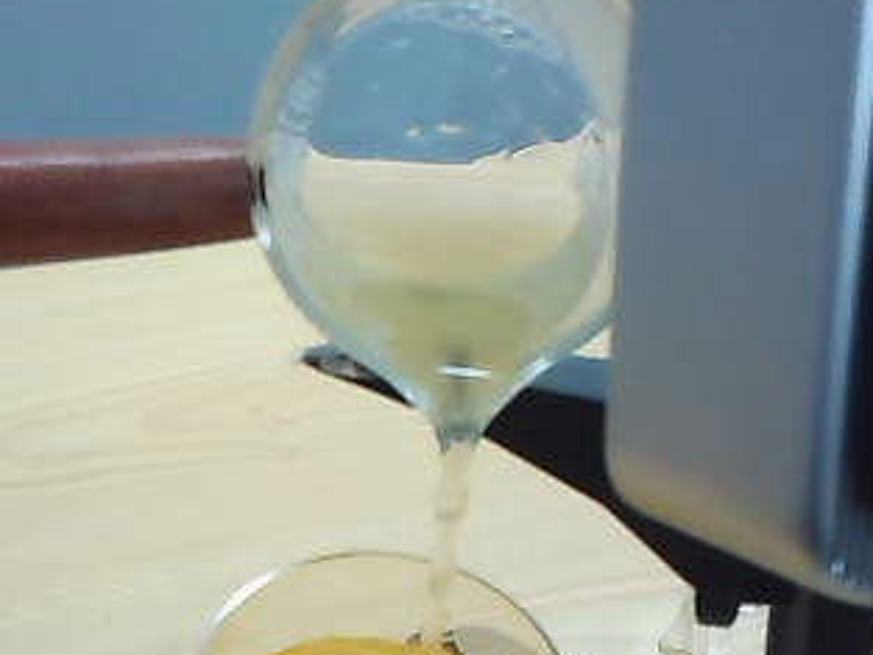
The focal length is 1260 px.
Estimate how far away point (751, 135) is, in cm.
10.5
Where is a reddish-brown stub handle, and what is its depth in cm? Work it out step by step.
Location: (23, 202)
Opposite edges: (91, 139), (99, 253)
Size in pixels = sqrt((99 - 91)^2 + (253 - 139)^2) = 114 px
Actual size: about 1.7 cm
Depth = focal length * actual size / size in pixels = 1260 * 1.7 / 114 = 18.8 cm
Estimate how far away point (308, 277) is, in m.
0.182
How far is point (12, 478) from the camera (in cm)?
53.6
